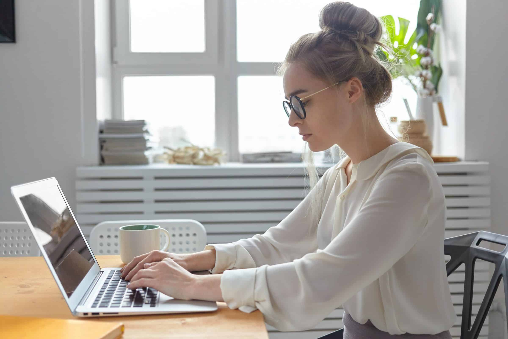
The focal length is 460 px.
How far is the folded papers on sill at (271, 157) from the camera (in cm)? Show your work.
Endpoints: (240, 157), (302, 156)
Real size ≈ 30.3 cm
Size in pixels = √((302 - 240)² + (157 - 156)²) = 62 px
Distance from the camera = focal length × real size / size in pixels = 460 × 30.3 / 62 = 224.8 cm
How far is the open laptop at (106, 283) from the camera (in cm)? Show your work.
Endpoints: (13, 186), (176, 312)
Real size ≈ 38.5 cm
Size in pixels = √((176 - 13)² + (312 - 186)²) = 206 px
Distance from the camera = focal length × real size / size in pixels = 460 × 38.5 / 206 = 86.0 cm
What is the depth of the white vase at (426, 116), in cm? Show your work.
Endpoints: (431, 97), (431, 140)
Real size ≈ 21.3 cm
Size in pixels = 140 - 97 = 43 px
Distance from the camera = focal length × real size / size in pixels = 460 × 21.3 / 43 = 227.9 cm
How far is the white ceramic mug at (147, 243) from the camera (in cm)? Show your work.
Endpoints: (119, 243), (170, 243)
Real size ≈ 12.0 cm
Size in pixels = 170 - 119 = 51 px
Distance from the camera = focal length × real size / size in pixels = 460 × 12.0 / 51 = 108.2 cm
